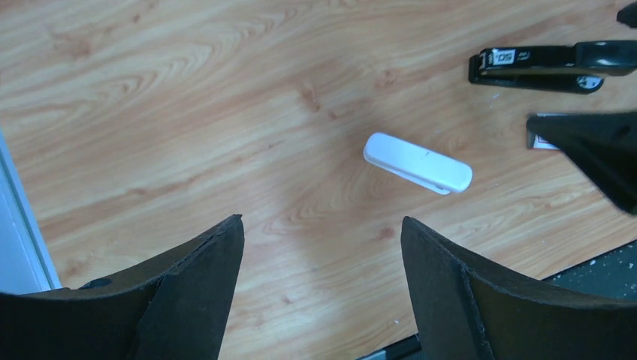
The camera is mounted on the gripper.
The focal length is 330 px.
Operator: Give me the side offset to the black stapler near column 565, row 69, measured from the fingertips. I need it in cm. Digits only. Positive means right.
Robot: 23.8
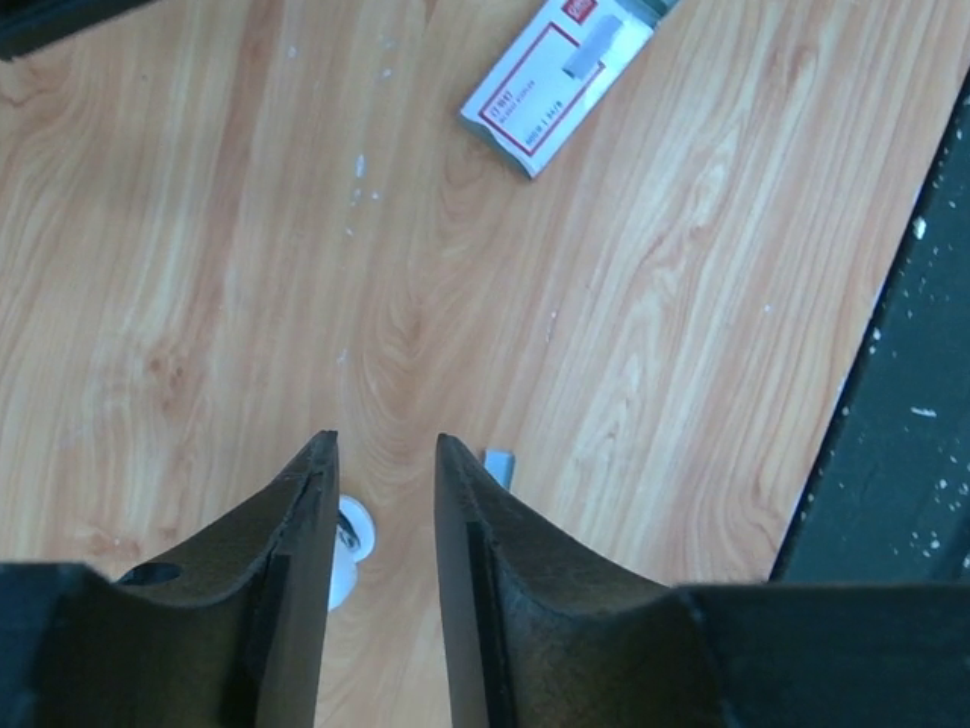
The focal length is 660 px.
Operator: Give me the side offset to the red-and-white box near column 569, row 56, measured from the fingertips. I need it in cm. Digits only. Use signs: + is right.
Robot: 6.8
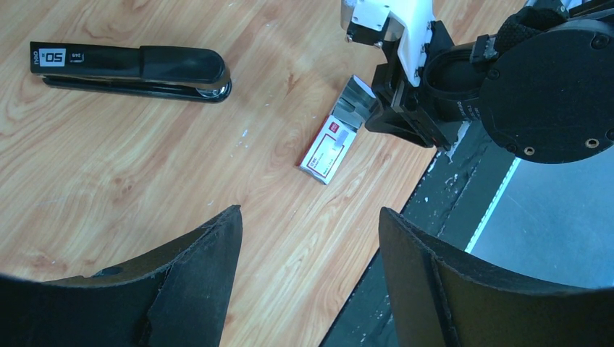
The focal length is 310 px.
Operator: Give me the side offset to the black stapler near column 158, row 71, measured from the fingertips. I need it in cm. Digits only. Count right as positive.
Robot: -11.7
